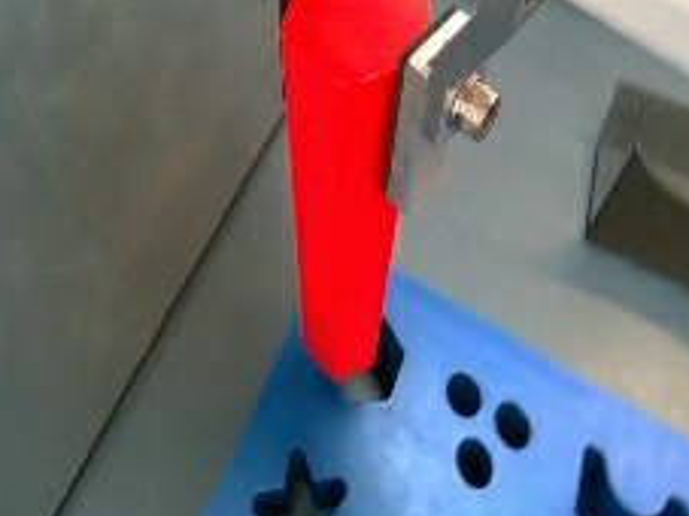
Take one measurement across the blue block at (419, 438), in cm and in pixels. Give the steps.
True size ≈ 22.4 cm
Edge pixels: (244, 438), (684, 438)
Apparent size = 684 - 244 = 440 px
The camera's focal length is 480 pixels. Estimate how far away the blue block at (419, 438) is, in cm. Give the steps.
Distance = focal length * true size / apparent size = 480 * 22.4 / 440 = 24.4 cm
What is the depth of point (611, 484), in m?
0.231
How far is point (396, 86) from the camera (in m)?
0.121
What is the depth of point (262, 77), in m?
0.395
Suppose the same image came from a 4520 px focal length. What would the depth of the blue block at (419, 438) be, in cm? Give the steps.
Distance = focal length * true size / apparent size = 4520 * 22.4 / 440 = 230.1 cm
